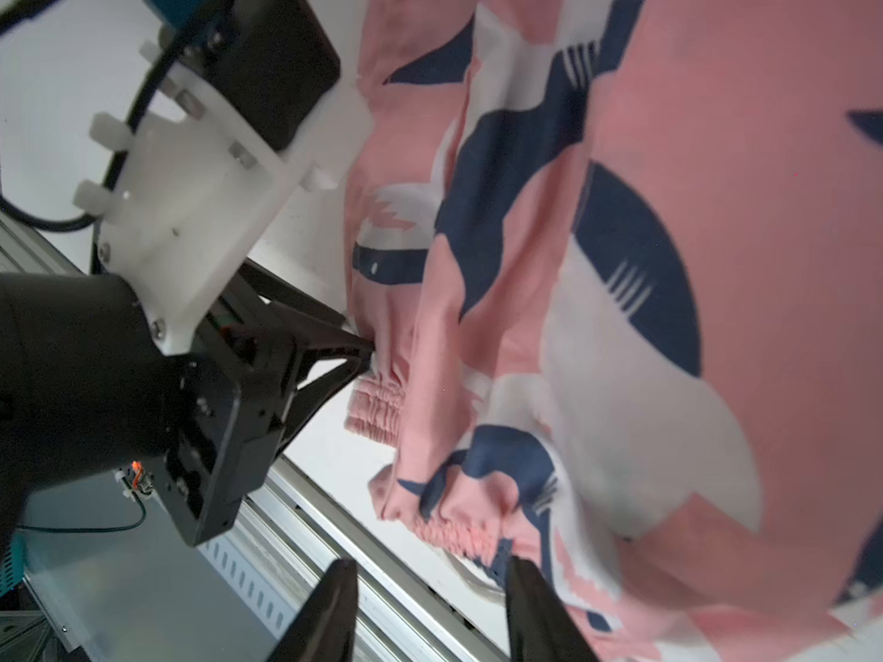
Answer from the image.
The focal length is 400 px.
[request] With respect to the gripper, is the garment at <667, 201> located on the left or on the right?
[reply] Confirmed: right.
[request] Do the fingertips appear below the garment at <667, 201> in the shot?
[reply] Yes.
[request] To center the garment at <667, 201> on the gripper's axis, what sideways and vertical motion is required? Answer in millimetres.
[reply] The gripper should go 55 millimetres to the right and 76 millimetres up.
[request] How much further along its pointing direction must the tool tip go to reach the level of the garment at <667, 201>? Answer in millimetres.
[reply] Roughly 32 millimetres.
